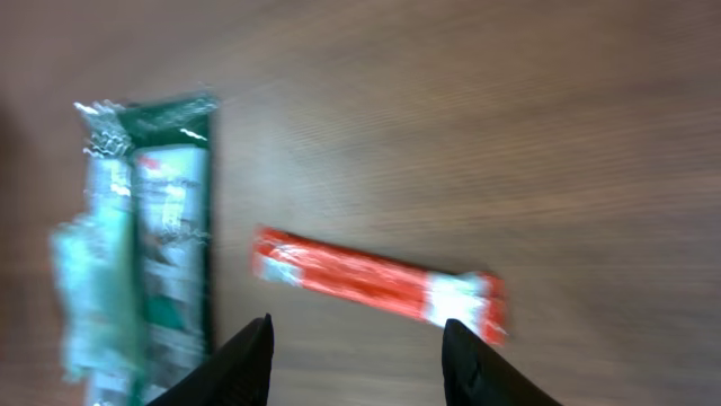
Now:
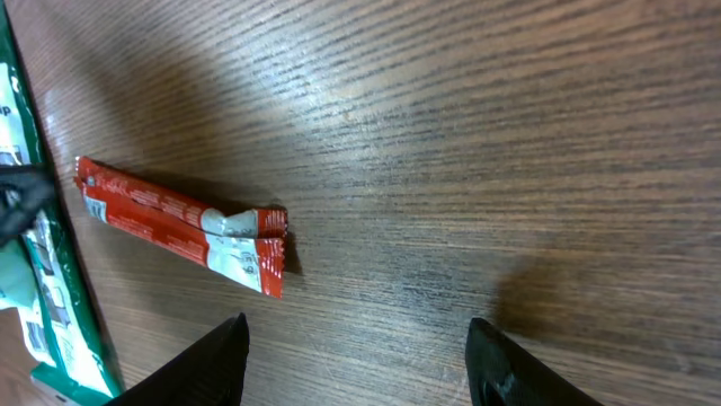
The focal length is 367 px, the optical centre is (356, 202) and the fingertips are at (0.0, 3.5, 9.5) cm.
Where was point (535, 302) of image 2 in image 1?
out of view
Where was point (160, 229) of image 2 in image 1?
[370, 290]
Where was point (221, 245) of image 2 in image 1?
[447, 302]
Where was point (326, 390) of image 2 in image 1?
out of view
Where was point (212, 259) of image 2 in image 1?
[434, 313]
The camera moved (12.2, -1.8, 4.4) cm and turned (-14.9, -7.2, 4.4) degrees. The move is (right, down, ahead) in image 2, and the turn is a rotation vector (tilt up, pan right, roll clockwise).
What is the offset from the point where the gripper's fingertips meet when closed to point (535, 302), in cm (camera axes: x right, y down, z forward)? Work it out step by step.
In image 1: out of view, so can't triangulate
Depth by eye: about 9.3 cm
Right of the camera = (x - centre x) * depth / focal length = (535 - 356) * 9.3 / 367 = 4.5 cm
Down from the camera = (y - centre y) * depth / focal length = (302 - 202) * 9.3 / 367 = 2.5 cm
From the fingertips = (right, down, depth) - fingertips = (4.5, 2.5, 9.3) - (0.0, 3.5, 9.5) = (4.5, -1.0, -0.2) cm
Is that point where the fingertips would close? maybe
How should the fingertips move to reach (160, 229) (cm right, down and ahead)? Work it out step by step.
In image 1: (370, 290)
Lens distortion: small
Corrected for the turn = (370, 290) rotated by (14.9, 7.2, -4.4) degrees = (419, 190)
Parallax in x = 419 - 160 = 259 px
Pixels from centre = 419 - 356 = 63 px
Depth = (focal length * move right - pixels from centre * move ahead) / parallax = (367 * 12.2 - 63 * 4.4) / 259 = (4477.4 - 277.2) / 259 = 4200.2 / 259 = 16.2 cm
Right of the camera = (x - centre x) * depth / focal length = (160 - 356) * 16.2 / 367 = -8.7 cm
Down from the camera = (y - centre y) * depth / focal length = (229 - 202) * 16.2 / 367 = 1.2 cm
From the fingertips = (right, down, depth) - fingertips = (-8.7, 1.2, 16.2) - (0.0, 3.5, 9.5) = (-8.7, -2.3, 6.7) cm
Is that point where the fingertips would close? no
